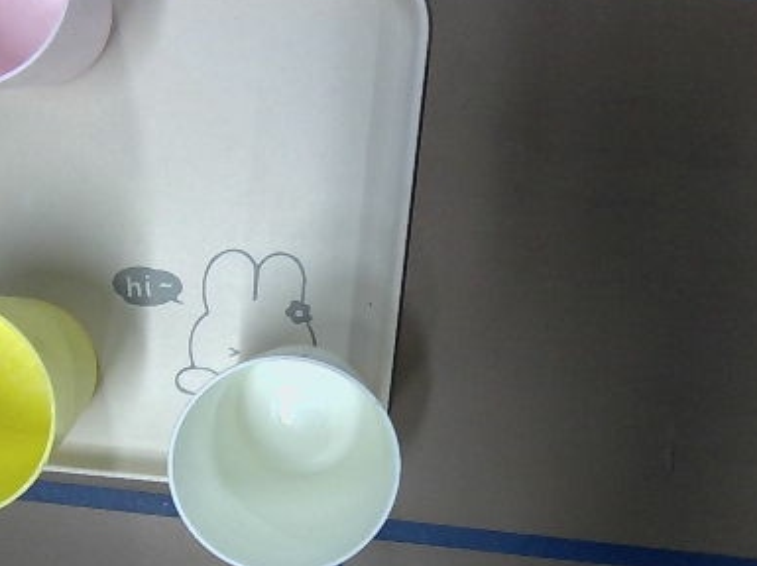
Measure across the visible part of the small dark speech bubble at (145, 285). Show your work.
Actual size: about 2.8 cm
Edge pixels: (113, 285), (181, 285)
Size in the image = 181 - 113 = 68 px
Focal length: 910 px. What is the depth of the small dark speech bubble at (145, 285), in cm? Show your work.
Distance = focal length * actual size / size in the image = 910 * 2.8 / 68 = 37.5 cm
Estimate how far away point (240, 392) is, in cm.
38.4
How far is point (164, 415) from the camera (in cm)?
38.7
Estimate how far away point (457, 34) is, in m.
0.36
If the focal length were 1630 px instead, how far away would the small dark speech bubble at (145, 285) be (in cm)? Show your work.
Distance = focal length * actual size / size in the image = 1630 * 2.8 / 68 = 67.1 cm
